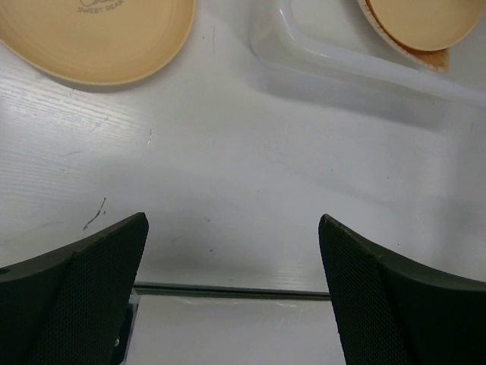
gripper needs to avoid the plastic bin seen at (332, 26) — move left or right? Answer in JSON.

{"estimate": "left"}

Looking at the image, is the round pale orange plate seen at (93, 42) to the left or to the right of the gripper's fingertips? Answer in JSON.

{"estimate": "left"}

